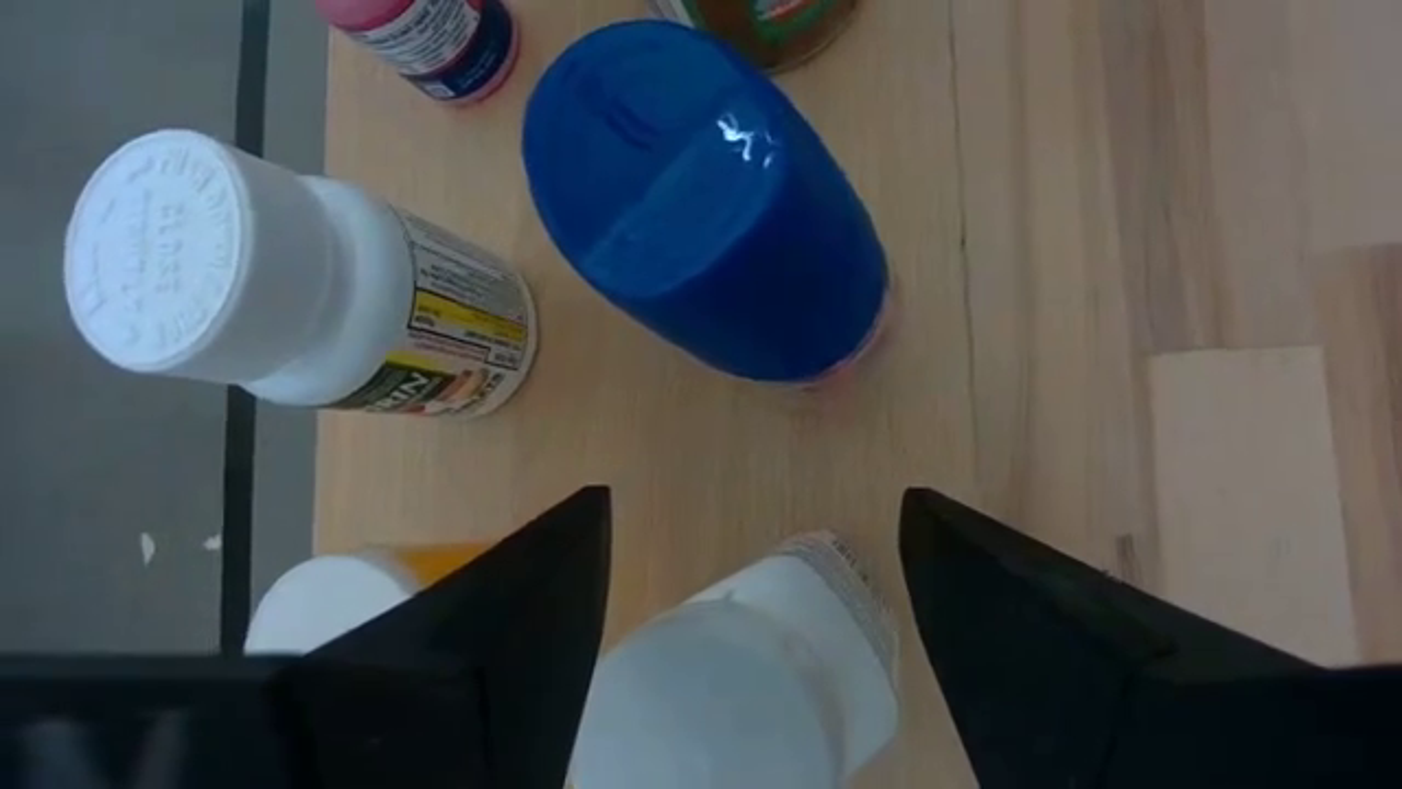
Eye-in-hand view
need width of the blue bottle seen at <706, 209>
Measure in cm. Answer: Roughly 3.8 centimeters.
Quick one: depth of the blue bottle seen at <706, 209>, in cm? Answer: The blue bottle seen at <706, 209> sits about 9.6 centimeters away.
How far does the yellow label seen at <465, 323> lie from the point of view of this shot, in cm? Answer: Somewhere near 17.3 centimeters.
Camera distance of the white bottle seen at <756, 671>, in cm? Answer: Depth: 10.0 centimeters.
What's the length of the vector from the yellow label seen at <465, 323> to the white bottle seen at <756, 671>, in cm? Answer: About 11.4 centimeters, straight-line.
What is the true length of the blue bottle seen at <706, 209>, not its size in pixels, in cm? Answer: I'd say 6.5 centimeters.
